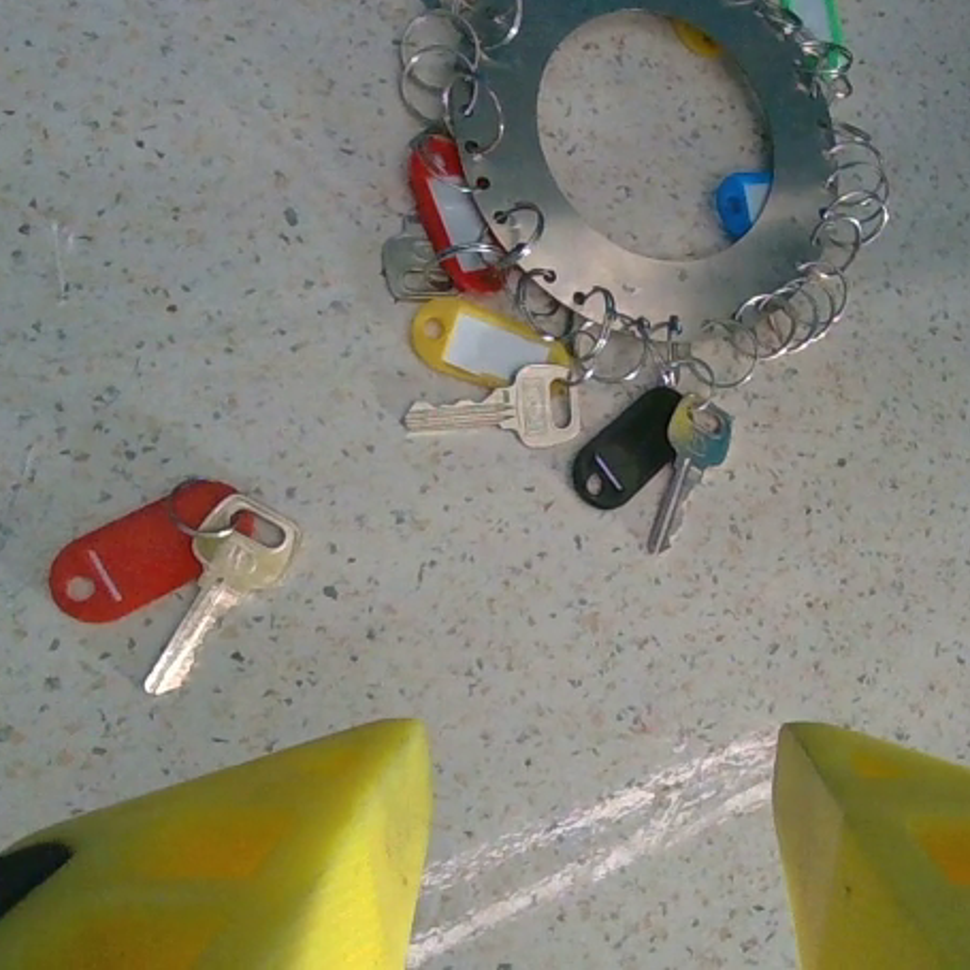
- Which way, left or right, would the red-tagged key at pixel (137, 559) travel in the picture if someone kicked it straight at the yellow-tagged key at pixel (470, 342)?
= right
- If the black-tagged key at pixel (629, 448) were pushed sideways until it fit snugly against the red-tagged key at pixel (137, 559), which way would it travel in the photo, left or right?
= left
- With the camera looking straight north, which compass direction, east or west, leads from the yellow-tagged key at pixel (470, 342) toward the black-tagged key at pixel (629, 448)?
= east
